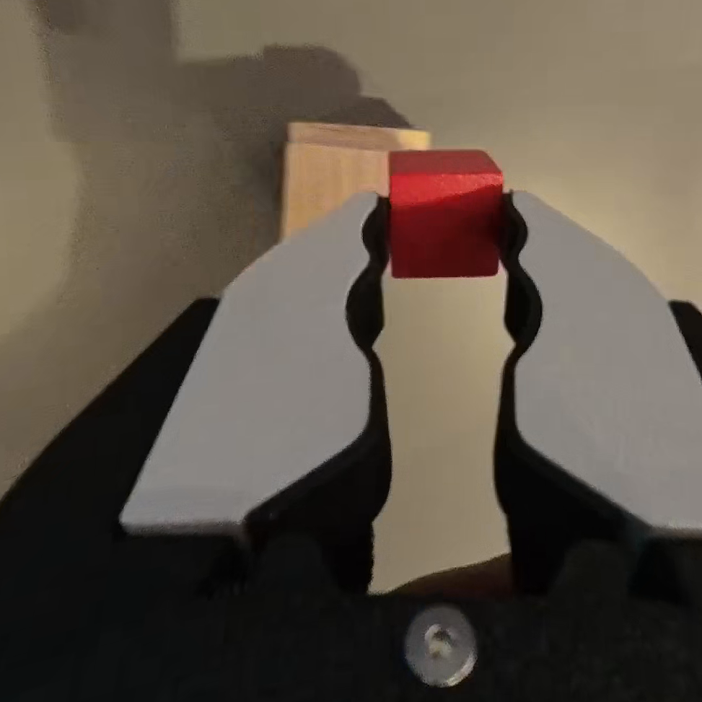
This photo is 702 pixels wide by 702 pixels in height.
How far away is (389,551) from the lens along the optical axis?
13.33 inches

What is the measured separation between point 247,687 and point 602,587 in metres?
0.033

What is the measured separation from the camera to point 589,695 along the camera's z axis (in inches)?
1.96

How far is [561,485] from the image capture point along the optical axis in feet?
0.222

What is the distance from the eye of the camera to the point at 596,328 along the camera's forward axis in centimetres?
8.3

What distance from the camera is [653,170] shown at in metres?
0.252

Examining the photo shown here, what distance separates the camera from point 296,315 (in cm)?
9.3

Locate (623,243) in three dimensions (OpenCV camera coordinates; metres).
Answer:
(0.138, -0.055, 0.267)

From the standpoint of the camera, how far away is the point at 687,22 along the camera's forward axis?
22.4cm

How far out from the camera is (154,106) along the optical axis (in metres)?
0.254

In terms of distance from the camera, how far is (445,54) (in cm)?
23.7

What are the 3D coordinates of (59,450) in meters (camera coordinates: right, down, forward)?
(-0.033, 0.010, 0.080)

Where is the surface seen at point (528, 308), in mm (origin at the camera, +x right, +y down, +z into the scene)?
(30, -8, 91)
